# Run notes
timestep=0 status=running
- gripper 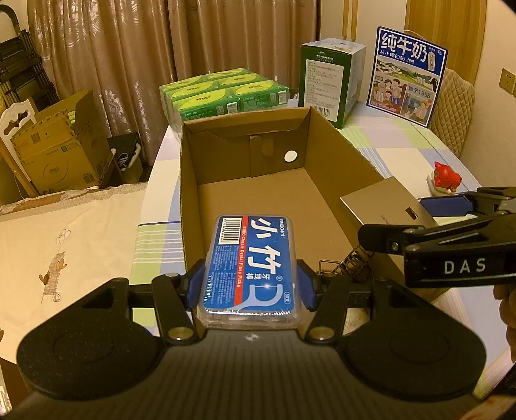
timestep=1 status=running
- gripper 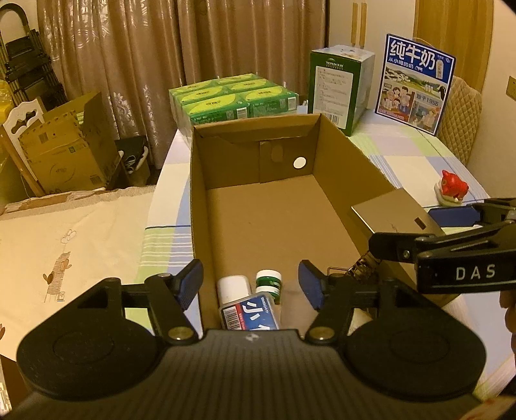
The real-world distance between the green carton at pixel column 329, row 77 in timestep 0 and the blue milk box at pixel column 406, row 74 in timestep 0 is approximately thirty centimetres.
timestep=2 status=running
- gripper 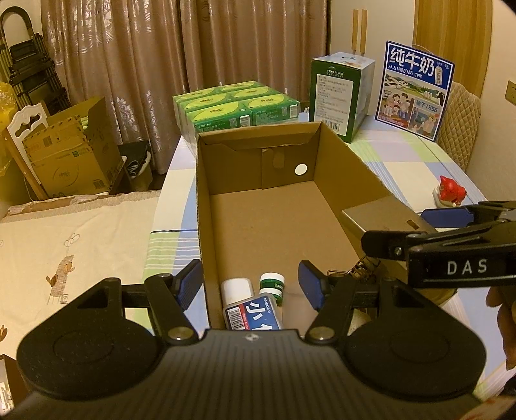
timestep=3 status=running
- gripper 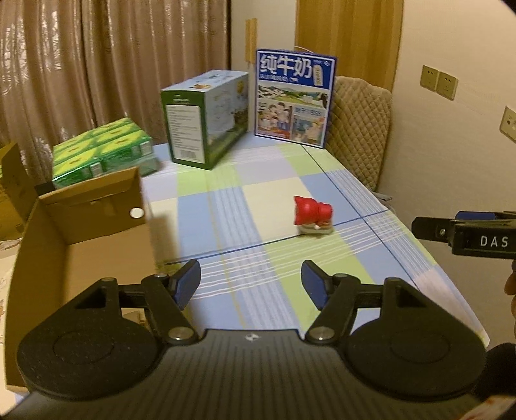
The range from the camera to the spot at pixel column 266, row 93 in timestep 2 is sixty centimetres.
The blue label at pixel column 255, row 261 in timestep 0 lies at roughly thirteen centimetres from the camera.
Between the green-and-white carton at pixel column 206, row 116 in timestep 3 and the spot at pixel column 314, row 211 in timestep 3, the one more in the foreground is the spot at pixel column 314, row 211 in timestep 3.
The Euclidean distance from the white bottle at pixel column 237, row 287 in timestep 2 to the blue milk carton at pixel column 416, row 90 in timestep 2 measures seventy-four centimetres.
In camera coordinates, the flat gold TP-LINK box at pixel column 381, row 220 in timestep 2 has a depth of eighteen centimetres.
